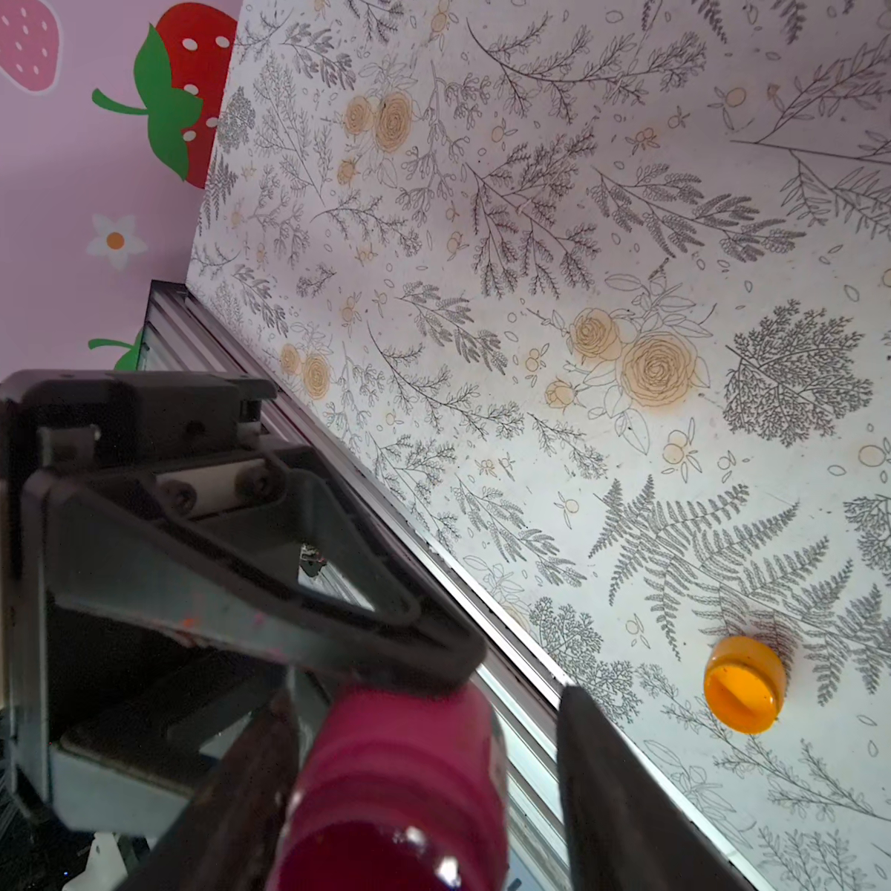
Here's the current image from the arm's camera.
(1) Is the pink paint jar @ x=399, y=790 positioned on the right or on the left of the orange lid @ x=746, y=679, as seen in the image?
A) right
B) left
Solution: B
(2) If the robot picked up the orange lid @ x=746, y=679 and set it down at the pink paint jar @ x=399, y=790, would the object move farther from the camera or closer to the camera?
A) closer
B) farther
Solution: A
